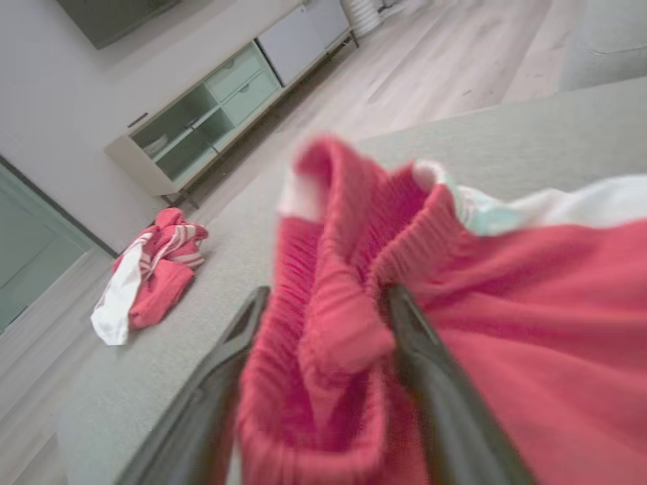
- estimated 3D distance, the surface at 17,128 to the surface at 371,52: 2.2 m
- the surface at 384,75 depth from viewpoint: 1.9 m
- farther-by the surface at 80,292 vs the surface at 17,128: 0.4 m
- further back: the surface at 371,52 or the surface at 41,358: The surface at 371,52
